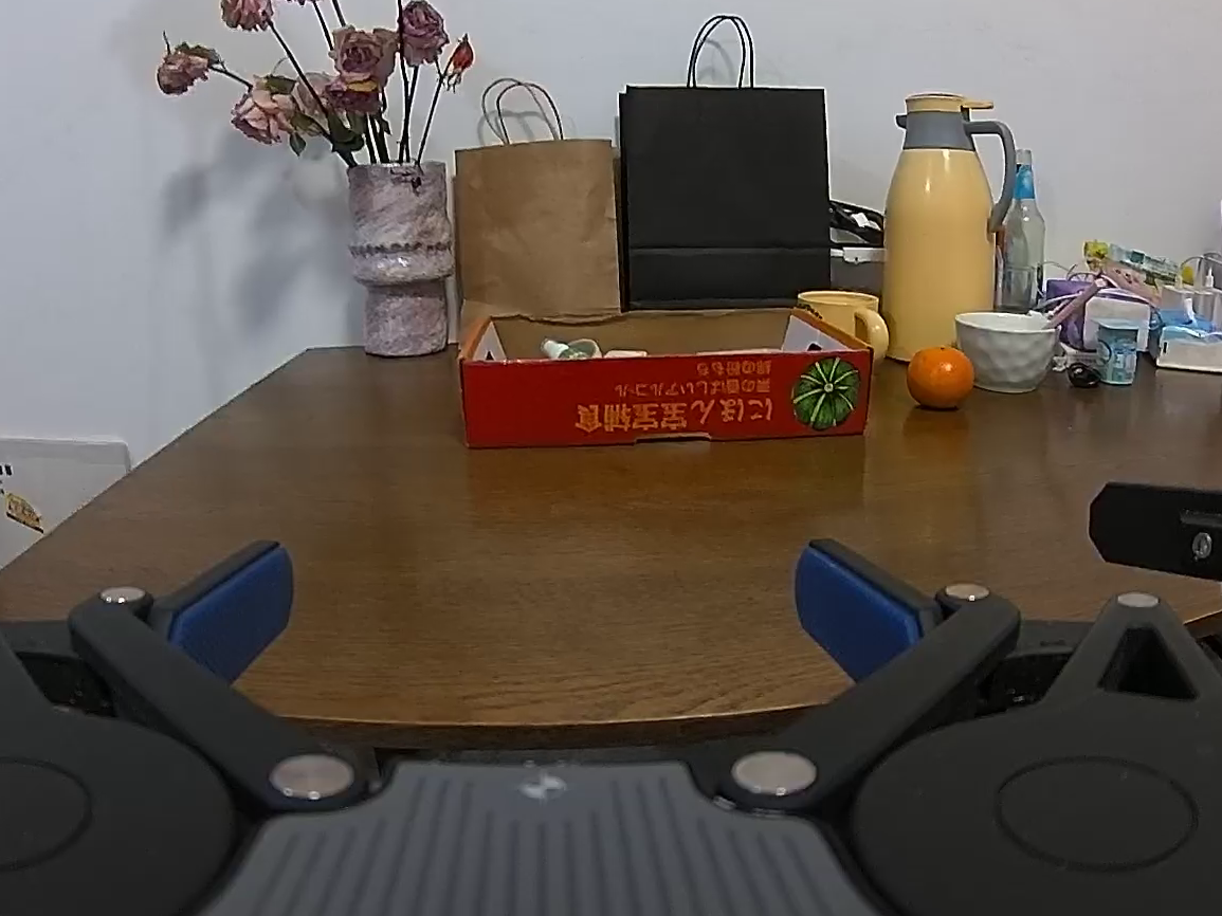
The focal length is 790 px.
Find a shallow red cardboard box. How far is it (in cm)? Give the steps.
Location: (718, 374)
Opposite edges: (462, 383), (871, 369)
Size in the image = sqrt((871 - 462)^2 + (383 - 369)^2) = 409 px
Real size: about 32.5 cm
Depth = focal length * real size / size in the image = 790 * 32.5 / 409 = 62.8 cm
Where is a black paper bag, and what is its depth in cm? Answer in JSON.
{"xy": [724, 169], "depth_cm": 92.8}
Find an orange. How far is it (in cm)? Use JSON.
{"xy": [942, 374], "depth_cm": 65.2}
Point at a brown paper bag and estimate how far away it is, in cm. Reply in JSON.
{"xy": [536, 207], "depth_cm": 99.3}
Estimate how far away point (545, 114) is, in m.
1.028
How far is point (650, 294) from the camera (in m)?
0.958
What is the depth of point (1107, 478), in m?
0.474
